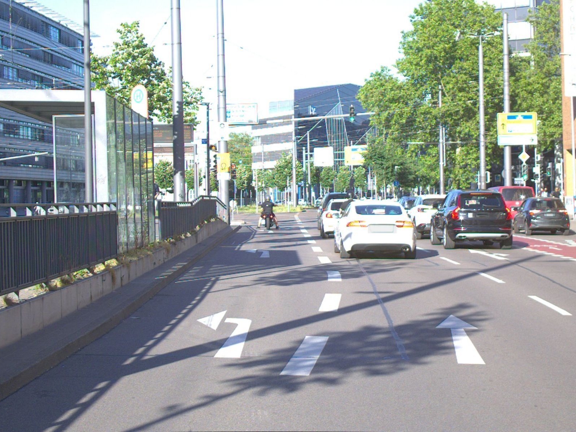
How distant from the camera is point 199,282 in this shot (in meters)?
21.6

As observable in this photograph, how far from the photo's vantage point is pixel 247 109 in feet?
216

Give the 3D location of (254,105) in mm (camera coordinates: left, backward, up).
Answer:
(1783, -66021, 5876)

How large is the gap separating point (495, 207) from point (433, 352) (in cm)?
2362

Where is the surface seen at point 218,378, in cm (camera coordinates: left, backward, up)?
(58, -1034, -135)

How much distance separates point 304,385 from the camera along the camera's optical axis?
33.4ft

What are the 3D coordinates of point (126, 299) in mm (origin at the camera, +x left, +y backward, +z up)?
(2186, -16658, -1120)

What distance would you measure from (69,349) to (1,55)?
26004 mm

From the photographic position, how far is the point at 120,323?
13.9 meters

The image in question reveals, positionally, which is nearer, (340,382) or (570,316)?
(340,382)

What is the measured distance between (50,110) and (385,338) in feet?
33.4

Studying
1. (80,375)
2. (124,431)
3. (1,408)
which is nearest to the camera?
(124,431)

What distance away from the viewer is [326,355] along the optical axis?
39.1 feet

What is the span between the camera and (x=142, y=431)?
806 cm

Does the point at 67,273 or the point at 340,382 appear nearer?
the point at 340,382

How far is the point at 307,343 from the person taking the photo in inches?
512

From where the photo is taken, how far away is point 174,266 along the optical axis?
24.0 meters

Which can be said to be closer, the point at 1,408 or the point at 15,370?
the point at 1,408

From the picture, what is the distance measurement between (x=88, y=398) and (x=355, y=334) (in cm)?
506

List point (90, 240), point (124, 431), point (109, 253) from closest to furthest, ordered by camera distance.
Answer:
point (124, 431)
point (90, 240)
point (109, 253)

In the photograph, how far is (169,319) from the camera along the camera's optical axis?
15336 millimetres

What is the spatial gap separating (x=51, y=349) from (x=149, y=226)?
1236 centimetres

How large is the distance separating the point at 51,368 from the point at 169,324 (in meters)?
4.48
